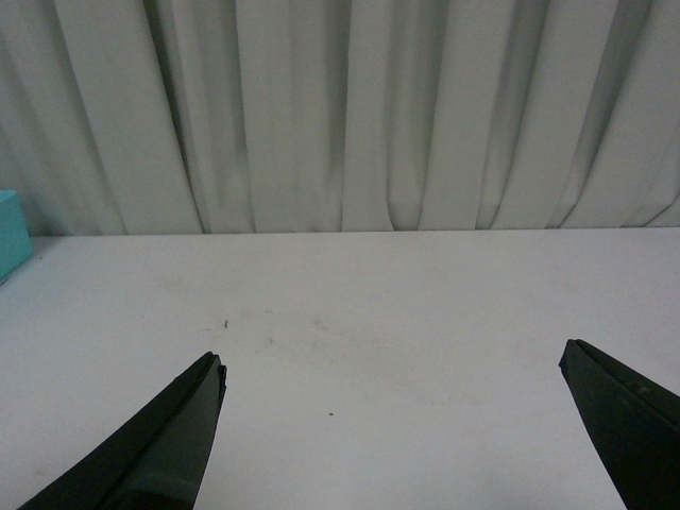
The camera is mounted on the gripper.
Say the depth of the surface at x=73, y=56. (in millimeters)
514 mm
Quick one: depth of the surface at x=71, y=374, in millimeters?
448 mm
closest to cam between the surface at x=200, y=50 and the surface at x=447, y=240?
The surface at x=200, y=50
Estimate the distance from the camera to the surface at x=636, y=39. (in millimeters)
532 mm
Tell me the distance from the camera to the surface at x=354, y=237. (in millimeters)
707 mm
